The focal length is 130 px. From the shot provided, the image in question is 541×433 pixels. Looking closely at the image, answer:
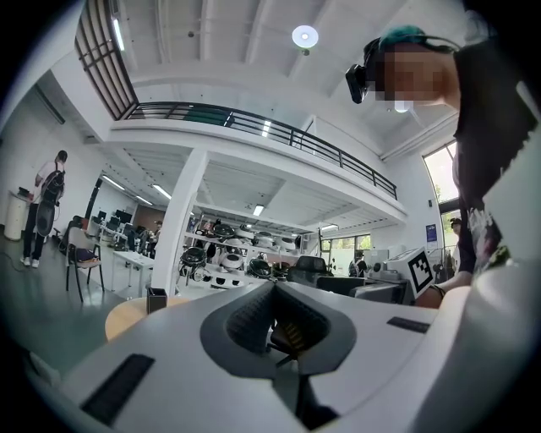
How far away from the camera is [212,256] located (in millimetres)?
1982

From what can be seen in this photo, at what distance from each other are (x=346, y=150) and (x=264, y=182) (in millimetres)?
2629

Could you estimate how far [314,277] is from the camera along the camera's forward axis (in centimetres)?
136.2

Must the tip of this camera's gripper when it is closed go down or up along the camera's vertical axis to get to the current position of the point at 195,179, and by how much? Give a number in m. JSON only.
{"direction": "up", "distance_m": 0.569}

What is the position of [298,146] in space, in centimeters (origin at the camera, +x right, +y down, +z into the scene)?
(54.8, -146.4, 243.0)

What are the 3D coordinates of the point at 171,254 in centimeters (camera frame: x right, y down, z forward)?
(-120.5, 45.2, 125.8)

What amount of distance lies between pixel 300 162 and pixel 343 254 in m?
4.869

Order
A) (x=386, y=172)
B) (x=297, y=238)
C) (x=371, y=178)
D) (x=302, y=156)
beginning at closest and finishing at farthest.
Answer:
(x=302, y=156)
(x=297, y=238)
(x=371, y=178)
(x=386, y=172)

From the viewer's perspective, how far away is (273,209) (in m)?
4.159

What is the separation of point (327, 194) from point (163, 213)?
761.0 centimetres

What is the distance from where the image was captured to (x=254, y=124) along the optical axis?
2267 millimetres

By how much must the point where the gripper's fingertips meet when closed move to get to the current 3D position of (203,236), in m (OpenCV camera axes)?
(-0.885, 0.192, 1.389)

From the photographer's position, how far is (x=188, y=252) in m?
1.455

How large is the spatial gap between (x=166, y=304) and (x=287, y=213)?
4.137m

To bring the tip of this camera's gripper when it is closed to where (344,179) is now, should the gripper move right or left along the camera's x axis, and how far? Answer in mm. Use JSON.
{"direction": "right", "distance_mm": 1377}

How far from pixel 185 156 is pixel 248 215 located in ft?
4.918

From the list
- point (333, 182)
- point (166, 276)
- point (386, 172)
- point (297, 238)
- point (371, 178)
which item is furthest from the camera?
point (386, 172)

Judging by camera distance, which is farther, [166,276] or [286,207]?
[286,207]

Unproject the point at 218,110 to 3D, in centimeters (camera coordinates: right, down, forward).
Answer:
(-111.6, -221.8, 207.9)

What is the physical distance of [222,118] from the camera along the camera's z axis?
206.6cm

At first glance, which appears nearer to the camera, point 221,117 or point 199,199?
point 221,117

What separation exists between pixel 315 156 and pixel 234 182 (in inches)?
74.06

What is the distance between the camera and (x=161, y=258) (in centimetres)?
120.0

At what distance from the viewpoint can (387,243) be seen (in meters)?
3.224

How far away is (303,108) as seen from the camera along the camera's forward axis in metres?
3.192

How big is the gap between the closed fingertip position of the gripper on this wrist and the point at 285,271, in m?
1.861

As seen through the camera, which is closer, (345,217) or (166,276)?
(166,276)
